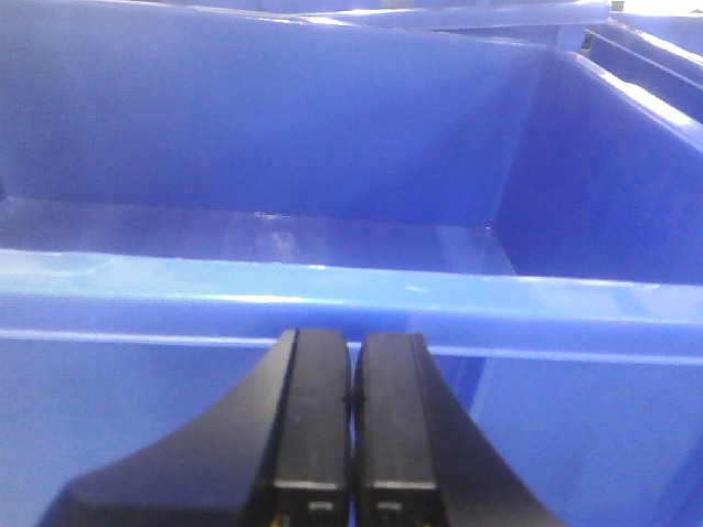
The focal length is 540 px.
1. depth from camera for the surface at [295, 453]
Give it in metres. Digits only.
0.084
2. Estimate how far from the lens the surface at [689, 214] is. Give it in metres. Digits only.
0.262
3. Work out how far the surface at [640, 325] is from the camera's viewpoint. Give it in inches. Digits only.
5.7
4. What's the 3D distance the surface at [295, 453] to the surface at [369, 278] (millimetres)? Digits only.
69
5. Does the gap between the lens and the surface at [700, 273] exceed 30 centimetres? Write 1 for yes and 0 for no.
0
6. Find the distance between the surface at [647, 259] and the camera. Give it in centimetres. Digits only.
28.8
